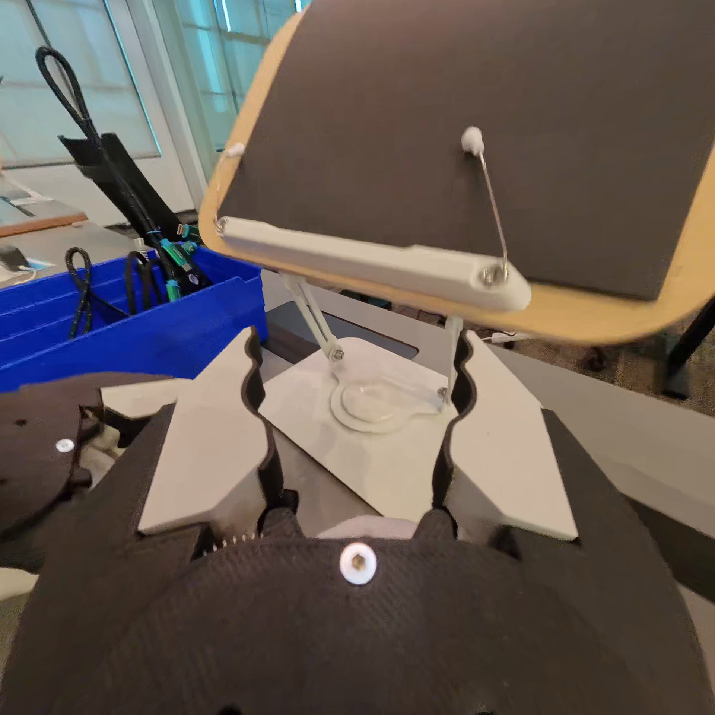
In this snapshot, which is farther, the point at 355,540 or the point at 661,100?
the point at 661,100

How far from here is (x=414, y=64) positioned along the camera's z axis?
0.638 feet

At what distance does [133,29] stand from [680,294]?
5.925 m

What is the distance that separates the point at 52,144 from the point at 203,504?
214.21 inches

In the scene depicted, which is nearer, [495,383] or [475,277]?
[495,383]

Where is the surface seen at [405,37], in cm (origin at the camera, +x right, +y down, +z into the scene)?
(3.3, -21.7, 20.3)

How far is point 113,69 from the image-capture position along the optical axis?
361.5 centimetres

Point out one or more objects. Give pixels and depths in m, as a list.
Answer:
- blue bin (154, 340): 0.302 m

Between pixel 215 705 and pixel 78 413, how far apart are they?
0.597 feet

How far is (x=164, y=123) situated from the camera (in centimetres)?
411.6

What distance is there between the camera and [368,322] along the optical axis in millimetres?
452

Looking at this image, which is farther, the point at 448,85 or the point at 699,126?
the point at 448,85

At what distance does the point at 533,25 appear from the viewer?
164 millimetres

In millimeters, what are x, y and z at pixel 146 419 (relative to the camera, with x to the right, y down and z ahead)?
(-126, 37, 179)

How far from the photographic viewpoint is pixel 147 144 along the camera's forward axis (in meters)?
4.085

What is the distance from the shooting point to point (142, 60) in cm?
373.9

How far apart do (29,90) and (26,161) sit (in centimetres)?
70.3

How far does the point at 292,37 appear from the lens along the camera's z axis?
259 mm
